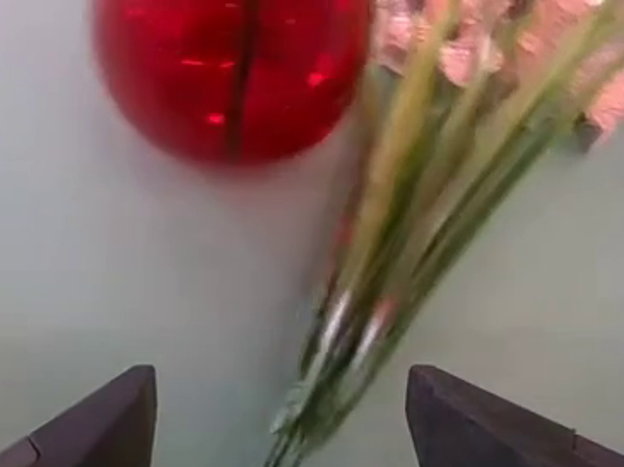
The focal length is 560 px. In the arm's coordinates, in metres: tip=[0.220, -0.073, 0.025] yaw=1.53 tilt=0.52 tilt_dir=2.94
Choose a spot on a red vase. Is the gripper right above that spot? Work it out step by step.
Red vase: pixel (233, 70)
Going straight down, the gripper lands at: (271, 393)
Offset right in the image ≈ -0.012 m
Offset up in the image ≈ 0.072 m
Image right, in the arm's axes = (cos(yaw), sin(yaw)) = (cos(1.53), sin(1.53)) = (0.041, 0.999)
Image up, in the arm's axes = (-sin(yaw), cos(yaw)) = (-0.999, 0.041)
Move = offset right × image right + offset up × image up = -0.012 × (0.041, 0.999) + 0.072 × (-0.999, 0.041) = (-0.072, -0.009) m
Target = tip + move = (0.220, -0.073) + (-0.072, -0.009) = (0.148, -0.082) m
Length of the move = √((-0.072)² + (-0.009)²) = 0.073 m
Lined up (within 0.02 m)? 0.073 ≥ 0.02, so no
